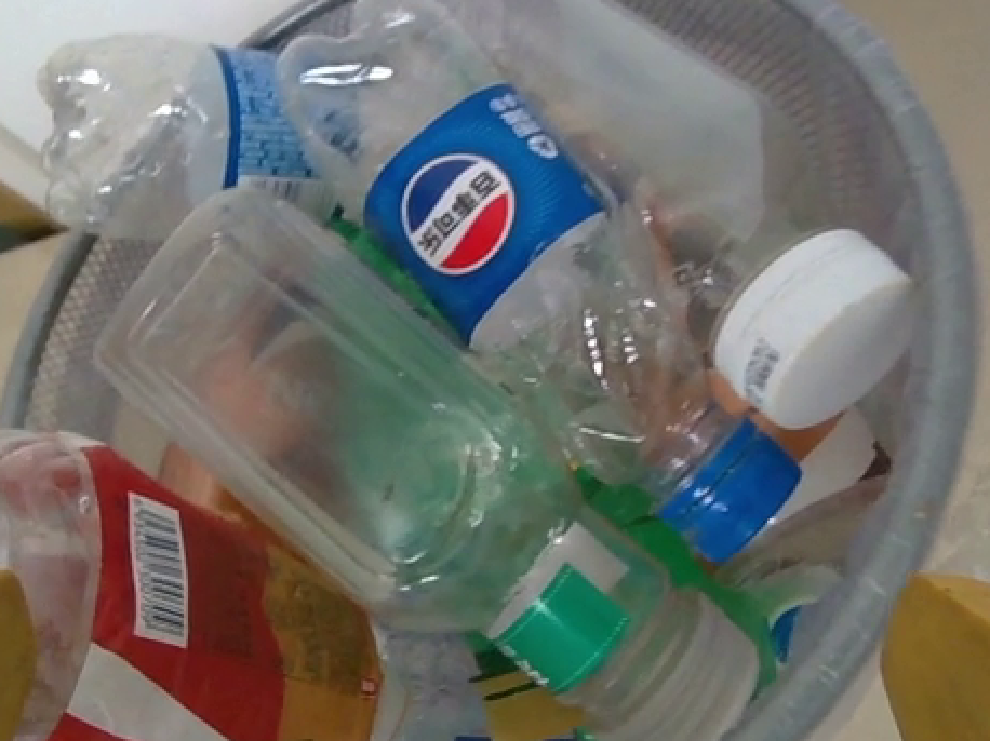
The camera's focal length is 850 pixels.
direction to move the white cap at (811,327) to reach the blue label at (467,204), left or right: left
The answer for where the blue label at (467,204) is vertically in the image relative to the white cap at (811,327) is up.
